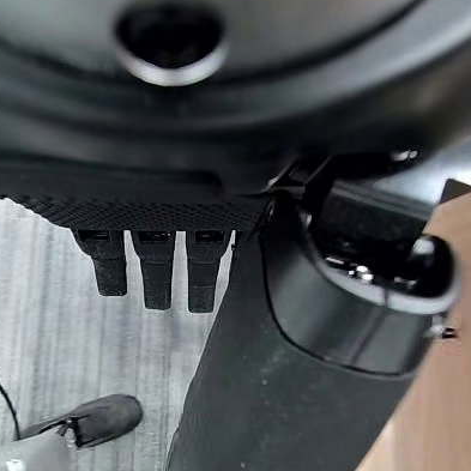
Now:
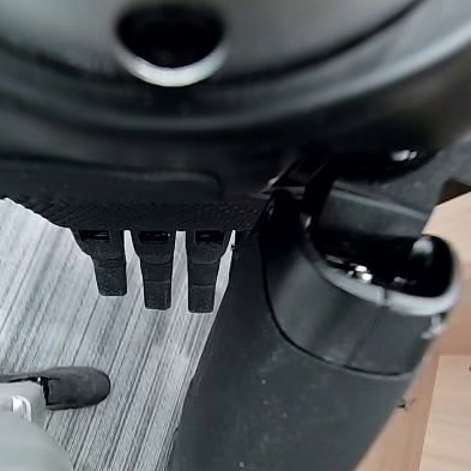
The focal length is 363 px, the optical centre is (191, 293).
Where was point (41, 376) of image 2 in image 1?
[70, 418]
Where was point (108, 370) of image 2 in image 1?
[135, 391]
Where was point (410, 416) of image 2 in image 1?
[464, 344]
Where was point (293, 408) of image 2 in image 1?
on the gripper
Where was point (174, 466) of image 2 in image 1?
on the gripper
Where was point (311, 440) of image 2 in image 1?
on the gripper
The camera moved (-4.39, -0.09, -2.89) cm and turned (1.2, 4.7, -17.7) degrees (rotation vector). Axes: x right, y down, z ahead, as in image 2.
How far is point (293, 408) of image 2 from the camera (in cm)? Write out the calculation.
Match in image 1: it moves with the camera, so can't triangulate
Depth ≈ 6.0 cm
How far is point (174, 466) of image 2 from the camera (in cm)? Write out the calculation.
Match in image 1: it moves with the camera, so can't triangulate
Depth ≈ 8.0 cm
